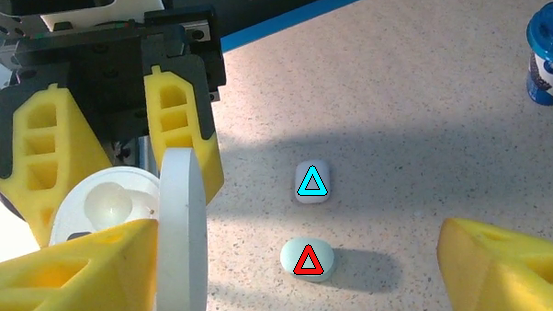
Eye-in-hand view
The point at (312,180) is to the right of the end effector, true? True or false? true
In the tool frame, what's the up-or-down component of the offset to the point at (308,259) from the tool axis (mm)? 244 down
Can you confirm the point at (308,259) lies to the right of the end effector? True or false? true
